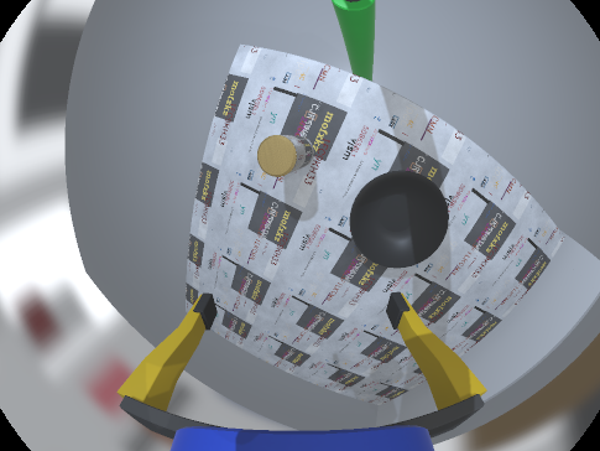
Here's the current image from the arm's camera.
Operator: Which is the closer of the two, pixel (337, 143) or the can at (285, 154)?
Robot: Looks like the can at (285, 154).
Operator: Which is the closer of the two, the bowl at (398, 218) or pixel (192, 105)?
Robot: Looks like the bowl at (398, 218).
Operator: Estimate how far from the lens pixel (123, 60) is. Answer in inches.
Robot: Looks like 46.8 in.
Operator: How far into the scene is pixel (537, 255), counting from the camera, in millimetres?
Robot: 320 mm, roughly.
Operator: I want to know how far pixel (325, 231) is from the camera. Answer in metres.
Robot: Depth: 0.475 m.
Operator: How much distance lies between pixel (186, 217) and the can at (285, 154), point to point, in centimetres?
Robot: About 151.5 cm, straight-line.
